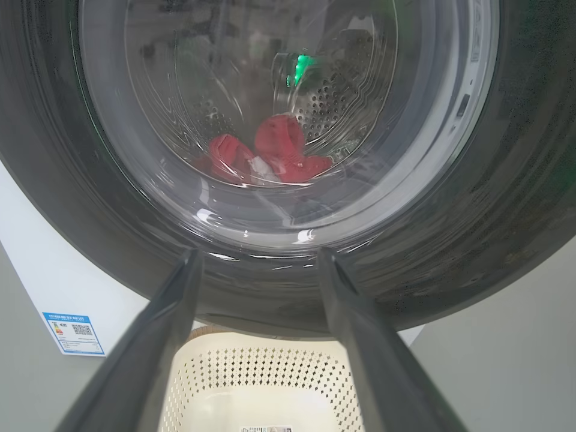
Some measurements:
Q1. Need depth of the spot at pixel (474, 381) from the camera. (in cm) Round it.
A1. 58 centimetres

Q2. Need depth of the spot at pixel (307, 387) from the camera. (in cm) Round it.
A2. 49 centimetres

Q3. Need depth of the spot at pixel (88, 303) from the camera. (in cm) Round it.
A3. 39 centimetres

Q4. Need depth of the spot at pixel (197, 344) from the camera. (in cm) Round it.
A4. 41 centimetres

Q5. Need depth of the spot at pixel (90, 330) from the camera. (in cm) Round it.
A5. 42 centimetres

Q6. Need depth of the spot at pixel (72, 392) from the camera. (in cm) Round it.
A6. 43 centimetres

